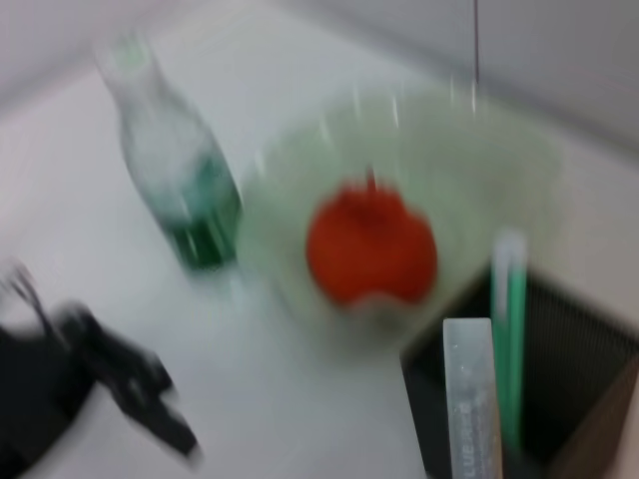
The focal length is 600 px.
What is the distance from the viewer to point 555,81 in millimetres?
485

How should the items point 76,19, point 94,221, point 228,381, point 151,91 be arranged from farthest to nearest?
1. point 76,19
2. point 94,221
3. point 228,381
4. point 151,91

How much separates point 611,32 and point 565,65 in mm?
49

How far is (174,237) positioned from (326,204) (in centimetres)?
10.5

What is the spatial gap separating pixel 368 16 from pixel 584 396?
47.0 cm

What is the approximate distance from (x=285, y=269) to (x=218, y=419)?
0.342ft

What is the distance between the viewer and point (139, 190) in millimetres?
389

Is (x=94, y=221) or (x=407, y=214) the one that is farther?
(x=94, y=221)

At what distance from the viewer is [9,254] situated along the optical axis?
1.789 ft

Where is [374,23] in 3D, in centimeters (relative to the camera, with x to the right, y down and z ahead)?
(4.9, -22.2, 61.9)

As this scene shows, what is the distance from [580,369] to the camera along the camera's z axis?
264 mm

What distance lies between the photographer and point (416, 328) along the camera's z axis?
0.401 metres

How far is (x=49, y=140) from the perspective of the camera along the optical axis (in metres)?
0.657

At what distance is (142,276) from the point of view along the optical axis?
490mm

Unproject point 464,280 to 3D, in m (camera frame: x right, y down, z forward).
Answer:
(0.093, 0.027, 0.407)

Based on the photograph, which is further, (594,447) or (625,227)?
(625,227)

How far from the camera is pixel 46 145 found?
65.2 cm

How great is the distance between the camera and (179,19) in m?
0.776

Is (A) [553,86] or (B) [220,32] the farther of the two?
(B) [220,32]

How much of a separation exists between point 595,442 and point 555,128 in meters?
0.316

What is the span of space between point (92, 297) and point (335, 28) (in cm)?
39.1

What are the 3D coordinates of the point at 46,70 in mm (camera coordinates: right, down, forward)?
(-334, -204, 729)

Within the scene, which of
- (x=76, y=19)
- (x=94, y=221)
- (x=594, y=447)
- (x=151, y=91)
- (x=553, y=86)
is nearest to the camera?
(x=594, y=447)
